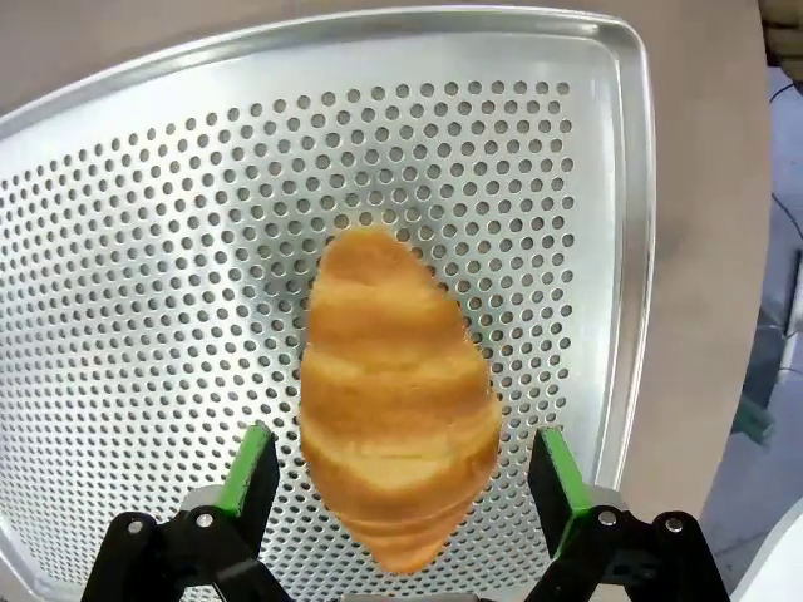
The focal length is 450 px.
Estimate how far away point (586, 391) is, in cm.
18.0
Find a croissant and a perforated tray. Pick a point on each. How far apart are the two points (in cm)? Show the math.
Croissant: pixel (395, 400), depth ≈ 12.6 cm
Perforated tray: pixel (127, 252), depth ≈ 14.8 cm
Difference in the image plane ≈ 11.2 cm
Depth difference = 14.8 − 12.6 = 2.2 cm
Distance = √(difference in the image plane² + depth difference²) = √(11.2² + 2.2²) = 11.4 cm
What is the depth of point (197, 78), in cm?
12.8
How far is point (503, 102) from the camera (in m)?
0.139
